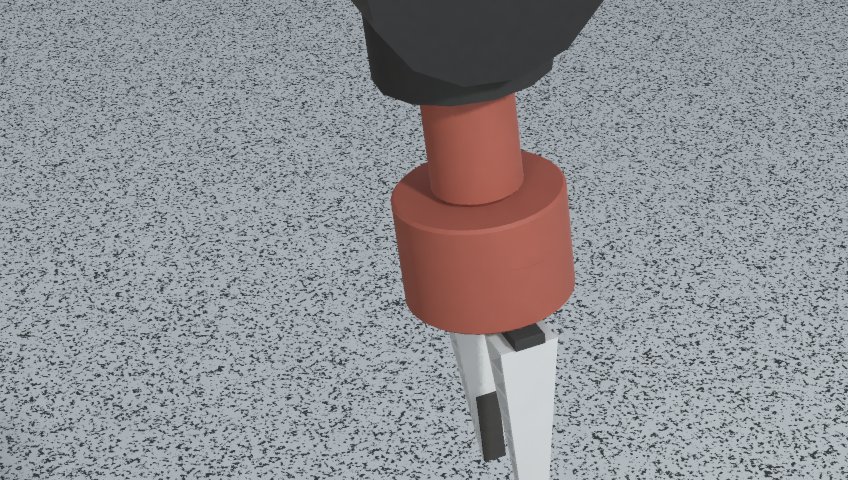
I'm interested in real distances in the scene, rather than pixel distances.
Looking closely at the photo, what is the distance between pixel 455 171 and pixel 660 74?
2.71 meters

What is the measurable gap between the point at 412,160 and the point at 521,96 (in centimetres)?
36.6

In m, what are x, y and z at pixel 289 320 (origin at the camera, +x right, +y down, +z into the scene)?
(-0.212, 0.127, 2.540)

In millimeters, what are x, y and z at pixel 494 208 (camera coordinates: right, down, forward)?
(32, -14, 743)

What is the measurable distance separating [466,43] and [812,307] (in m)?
2.00

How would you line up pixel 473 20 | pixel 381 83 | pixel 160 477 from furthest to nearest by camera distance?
1. pixel 160 477
2. pixel 381 83
3. pixel 473 20

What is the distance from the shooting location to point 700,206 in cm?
286.7

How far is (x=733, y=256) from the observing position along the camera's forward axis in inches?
106.67

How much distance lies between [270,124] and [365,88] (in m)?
0.25

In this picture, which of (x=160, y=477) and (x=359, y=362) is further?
(x=359, y=362)

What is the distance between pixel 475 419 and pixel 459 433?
56.20 inches

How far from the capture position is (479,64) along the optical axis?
668 millimetres

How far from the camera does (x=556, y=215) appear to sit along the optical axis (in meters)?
0.74

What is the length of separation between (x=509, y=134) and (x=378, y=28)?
11.1 centimetres

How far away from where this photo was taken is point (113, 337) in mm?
2500

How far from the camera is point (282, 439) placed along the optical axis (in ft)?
7.43

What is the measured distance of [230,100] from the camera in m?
3.28

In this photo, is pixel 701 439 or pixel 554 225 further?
pixel 701 439

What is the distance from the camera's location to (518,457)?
31.32 inches

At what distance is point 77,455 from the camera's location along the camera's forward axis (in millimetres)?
2234

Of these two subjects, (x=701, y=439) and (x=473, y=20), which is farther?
(x=701, y=439)

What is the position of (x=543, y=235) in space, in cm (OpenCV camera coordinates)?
(5.5, -0.2, 74.0)

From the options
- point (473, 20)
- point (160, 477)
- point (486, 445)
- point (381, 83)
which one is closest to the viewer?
point (473, 20)
